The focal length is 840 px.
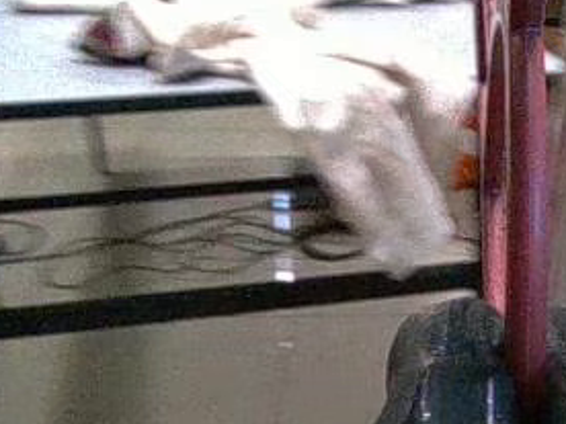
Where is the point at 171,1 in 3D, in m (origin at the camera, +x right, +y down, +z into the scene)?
(-0.097, -0.192, 0.807)

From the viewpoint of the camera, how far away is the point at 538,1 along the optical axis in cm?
7.7

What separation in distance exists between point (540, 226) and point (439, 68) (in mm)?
651

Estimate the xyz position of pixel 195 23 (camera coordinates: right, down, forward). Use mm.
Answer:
(-67, -152, 712)

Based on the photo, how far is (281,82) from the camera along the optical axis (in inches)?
27.22

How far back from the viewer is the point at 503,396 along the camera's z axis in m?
0.073

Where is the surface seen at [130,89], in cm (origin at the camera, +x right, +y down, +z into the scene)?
(-11.7, -9.7, 70.3)

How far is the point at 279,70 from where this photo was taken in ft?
2.296

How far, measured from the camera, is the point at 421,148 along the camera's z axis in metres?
0.716

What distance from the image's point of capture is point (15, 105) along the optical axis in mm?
684

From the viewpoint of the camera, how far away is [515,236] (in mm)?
78

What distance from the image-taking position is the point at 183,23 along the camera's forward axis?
0.713 metres

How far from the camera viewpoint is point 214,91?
2.289 ft
